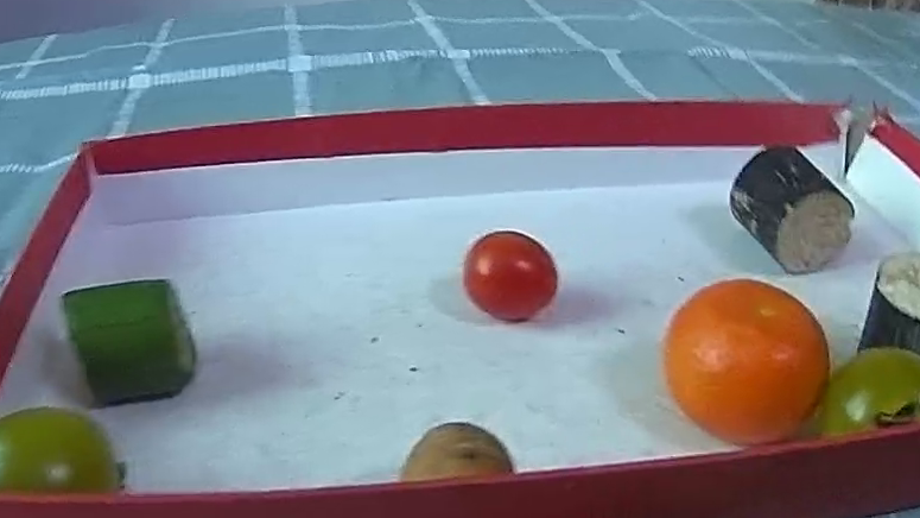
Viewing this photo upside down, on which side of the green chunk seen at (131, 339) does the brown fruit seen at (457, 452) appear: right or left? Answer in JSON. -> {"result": "left"}
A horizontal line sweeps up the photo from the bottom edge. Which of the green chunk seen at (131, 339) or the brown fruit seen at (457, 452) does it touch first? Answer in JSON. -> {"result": "the brown fruit"}
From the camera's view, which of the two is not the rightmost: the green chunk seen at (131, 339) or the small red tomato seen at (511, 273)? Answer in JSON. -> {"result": "the green chunk"}
